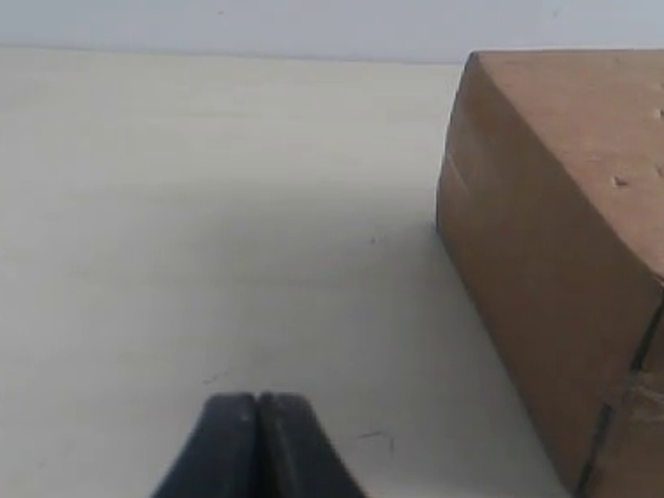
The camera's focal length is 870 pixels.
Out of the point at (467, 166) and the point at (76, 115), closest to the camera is the point at (467, 166).
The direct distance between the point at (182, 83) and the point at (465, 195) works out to 10.4 inches.
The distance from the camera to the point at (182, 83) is 24.2 inches.
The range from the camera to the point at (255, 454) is 3.8 inches.
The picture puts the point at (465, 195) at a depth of 17.3 inches.
